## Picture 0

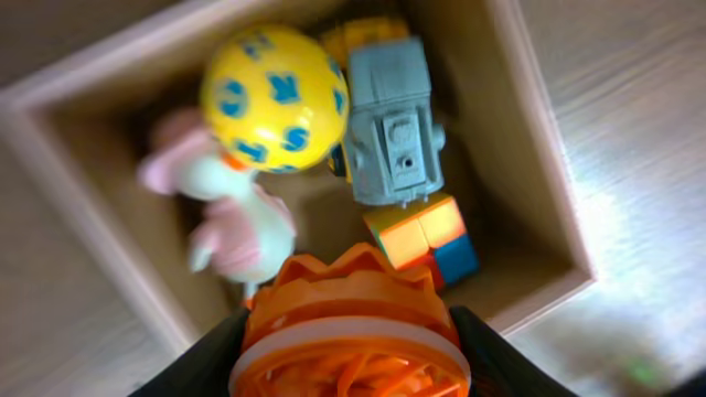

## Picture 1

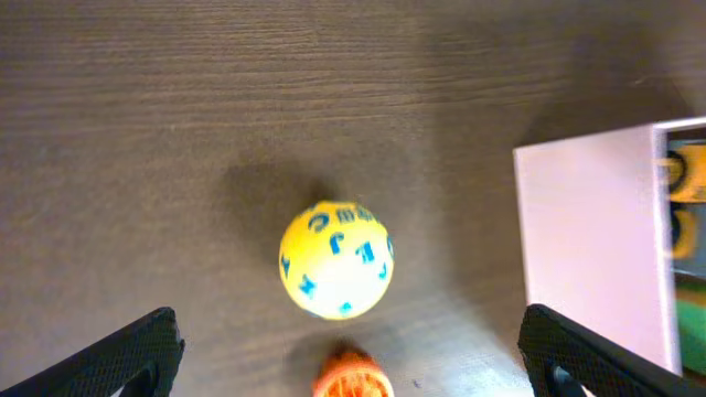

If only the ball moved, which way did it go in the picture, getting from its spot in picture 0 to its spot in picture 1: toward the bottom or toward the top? Toward the bottom.
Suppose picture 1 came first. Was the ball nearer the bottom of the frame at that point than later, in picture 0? Yes.
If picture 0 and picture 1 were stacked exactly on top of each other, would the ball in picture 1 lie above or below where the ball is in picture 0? Below.
